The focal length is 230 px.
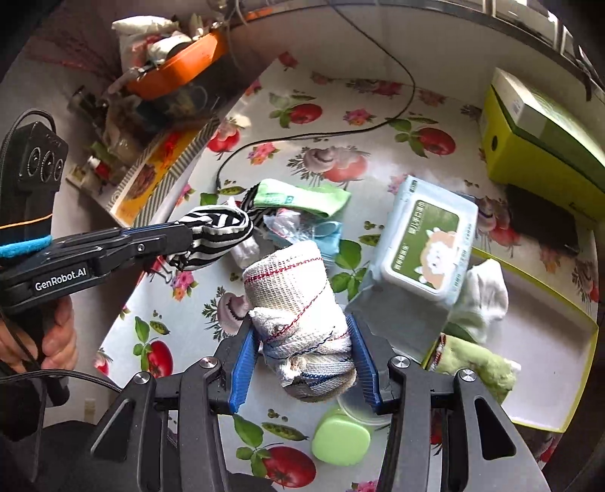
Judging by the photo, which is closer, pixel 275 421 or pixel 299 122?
pixel 275 421

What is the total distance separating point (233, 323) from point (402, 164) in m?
0.319

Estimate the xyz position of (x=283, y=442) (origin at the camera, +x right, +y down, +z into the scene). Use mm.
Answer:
(-23, 218, 209)

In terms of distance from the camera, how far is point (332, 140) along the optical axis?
1.128 feet

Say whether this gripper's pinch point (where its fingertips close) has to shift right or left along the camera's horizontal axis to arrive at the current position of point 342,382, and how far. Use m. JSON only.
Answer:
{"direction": "right", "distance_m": 0.018}

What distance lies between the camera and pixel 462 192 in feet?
0.837

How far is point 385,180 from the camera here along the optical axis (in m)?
0.292

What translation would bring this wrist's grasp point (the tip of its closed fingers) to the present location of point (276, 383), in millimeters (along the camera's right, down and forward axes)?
(-30, 109, 109)

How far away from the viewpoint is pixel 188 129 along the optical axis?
0.495m

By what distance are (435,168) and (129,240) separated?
35.9cm

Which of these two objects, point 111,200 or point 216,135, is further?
point 111,200

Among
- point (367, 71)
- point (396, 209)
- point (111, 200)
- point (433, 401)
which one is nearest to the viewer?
point (433, 401)

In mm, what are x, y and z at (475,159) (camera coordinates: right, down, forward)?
(271, -152, 266)

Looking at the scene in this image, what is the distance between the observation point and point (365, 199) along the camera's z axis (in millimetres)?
289

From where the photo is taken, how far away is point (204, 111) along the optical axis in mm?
473

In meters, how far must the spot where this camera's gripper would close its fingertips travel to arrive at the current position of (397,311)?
0.105

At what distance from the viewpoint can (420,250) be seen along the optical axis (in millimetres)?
183

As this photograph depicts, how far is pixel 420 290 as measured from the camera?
172mm

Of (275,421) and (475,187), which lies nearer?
(275,421)

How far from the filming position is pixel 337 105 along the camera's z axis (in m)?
0.377

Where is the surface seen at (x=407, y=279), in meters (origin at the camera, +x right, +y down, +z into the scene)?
(0.087, 0.018, 0.177)

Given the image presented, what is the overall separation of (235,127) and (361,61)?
0.295 meters

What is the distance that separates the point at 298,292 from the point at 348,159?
28.2cm

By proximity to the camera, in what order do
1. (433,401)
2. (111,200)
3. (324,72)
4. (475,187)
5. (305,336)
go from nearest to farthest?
1. (433,401)
2. (305,336)
3. (475,187)
4. (324,72)
5. (111,200)

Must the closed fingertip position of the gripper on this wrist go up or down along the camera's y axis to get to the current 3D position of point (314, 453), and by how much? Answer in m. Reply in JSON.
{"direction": "down", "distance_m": 0.135}

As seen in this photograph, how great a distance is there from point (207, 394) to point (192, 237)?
0.380 feet

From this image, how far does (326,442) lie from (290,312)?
0.147 metres
